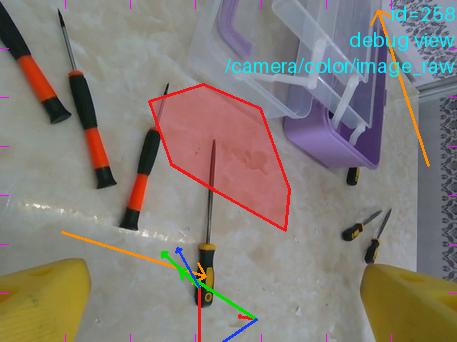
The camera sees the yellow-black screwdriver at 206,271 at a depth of 10.9 inches.
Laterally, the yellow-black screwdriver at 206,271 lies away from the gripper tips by 0.8 inches to the left.
